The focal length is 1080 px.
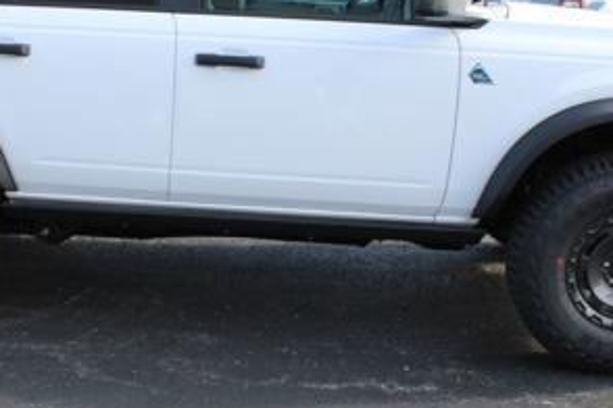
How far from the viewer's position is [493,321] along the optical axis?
4967 mm

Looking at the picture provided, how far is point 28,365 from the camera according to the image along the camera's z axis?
13.9ft

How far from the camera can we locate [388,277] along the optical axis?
5.50 metres

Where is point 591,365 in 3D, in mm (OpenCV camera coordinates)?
(1100, 623, 4364)

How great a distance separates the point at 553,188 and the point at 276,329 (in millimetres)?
1323

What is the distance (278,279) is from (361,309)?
0.53m

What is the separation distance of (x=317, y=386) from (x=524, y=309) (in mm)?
878

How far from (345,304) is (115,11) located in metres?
1.78

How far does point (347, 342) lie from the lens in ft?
15.2

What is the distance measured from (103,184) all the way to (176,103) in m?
0.47

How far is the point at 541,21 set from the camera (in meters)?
4.29

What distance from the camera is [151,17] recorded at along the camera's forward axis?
4216mm

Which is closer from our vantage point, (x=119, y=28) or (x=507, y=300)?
(x=119, y=28)

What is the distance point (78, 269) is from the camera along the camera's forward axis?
17.7 ft

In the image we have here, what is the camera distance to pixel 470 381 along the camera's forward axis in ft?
14.1

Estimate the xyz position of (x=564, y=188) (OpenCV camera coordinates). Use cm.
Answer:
(99, -6, 429)

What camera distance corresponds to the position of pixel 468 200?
14.2 ft

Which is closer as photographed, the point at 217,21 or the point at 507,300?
the point at 217,21

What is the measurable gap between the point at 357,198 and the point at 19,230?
1618mm

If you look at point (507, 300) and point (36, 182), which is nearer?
point (36, 182)

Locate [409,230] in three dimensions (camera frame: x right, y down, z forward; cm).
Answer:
(41, 10, 439)
